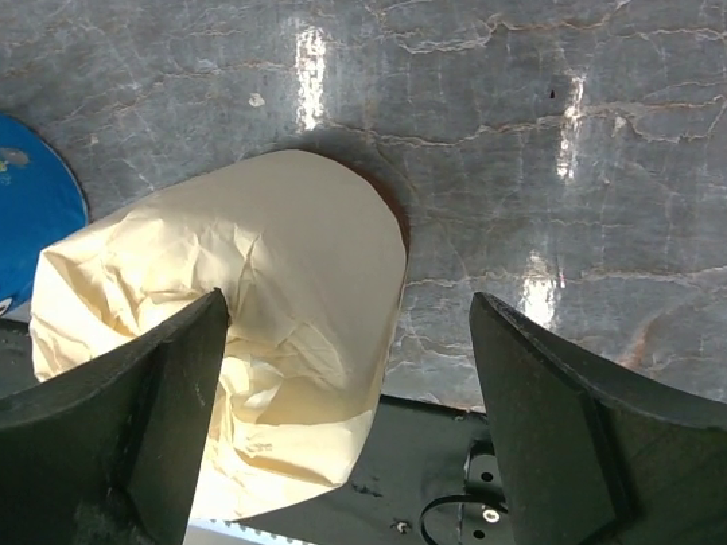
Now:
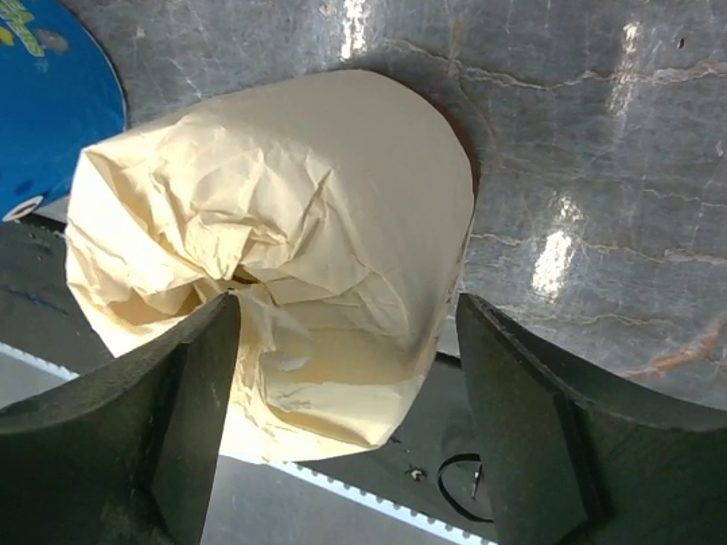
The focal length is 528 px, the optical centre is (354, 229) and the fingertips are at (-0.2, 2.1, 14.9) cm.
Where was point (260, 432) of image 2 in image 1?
[230, 482]
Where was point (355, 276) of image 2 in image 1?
[287, 329]
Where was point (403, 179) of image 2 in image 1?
[324, 239]
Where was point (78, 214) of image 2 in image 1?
[41, 308]
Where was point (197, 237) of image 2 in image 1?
[148, 316]
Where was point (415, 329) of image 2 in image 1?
[349, 368]
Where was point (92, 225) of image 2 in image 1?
[54, 316]
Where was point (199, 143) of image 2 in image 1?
[143, 235]
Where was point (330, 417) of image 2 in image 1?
[292, 459]
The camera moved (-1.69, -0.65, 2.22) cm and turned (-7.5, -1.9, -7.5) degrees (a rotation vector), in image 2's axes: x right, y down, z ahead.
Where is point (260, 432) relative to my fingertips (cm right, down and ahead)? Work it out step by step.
Same point in image 1: (230, 482)
Lens distortion: small
Corrected for the turn = (230, 482) rotated by (7.5, 1.9, 7.5) degrees = (228, 384)
Shift in y = 384 − 432 = -48 px
Pixels from centre = 384 − 229 = 155 px
Depth = (focal length × move down − pixels from centre × move ahead) ÷ shift = (528 × (-0.65) − 155 × 2.22) ÷ (-48) = (-343.2 − 344.1) ÷ (-48) = -687.3 ÷ (-48) = 14.3 cm
Right of the camera = (x − centre x) × depth ÷ focal length = (260 − 354) × 14.3 ÷ 528 = -2.5 cm
Down from the camera = (y − centre y) × depth ÷ focal length = (432 − 229) × 14.3 ÷ 528 = 5.5 cm
From the fingertips = (right, down, depth) − fingertips = (-2.5, 5.5, 14.3) − (-0.2, 2.1, 14.9) = (-2.3, 3.4, -0.6) cm
Is that point where the fingertips would close? maybe
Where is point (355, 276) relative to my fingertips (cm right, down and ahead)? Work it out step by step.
Same point in image 1: (287, 329)
Lens distortion: small
Corrected for the turn = (287, 329) rotated by (7.5, 1.9, 7.5) degrees = (298, 250)
Shift in x = 298 − 355 = -57 px
Pixels from centre = 298 − 354 = -56 px
Depth = (focal length × move right − pixels from centre × move ahead) ÷ shift = (528 × (-1.69) − (-56) × 2.22) ÷ (-57) = (-892.32 − (-124.32)) ÷ (-57) = -768 ÷ (-57) = 13.5 cm
Right of the camera = (x − centre x) × depth ÷ focal length = (355 − 354) × 13.5 ÷ 528 = 0.0 cm
Down from the camera = (y − centre y) × depth ÷ focal length = (276 − 229) × 13.5 ÷ 528 = 1.2 cm
From the fingertips = (right, down, depth) − fingertips = (0.0, 1.2, 13.5) − (-0.2, 2.1, 14.9) = (0.2, -0.9, -1.4) cm
Is that point where the fingertips would close? maybe
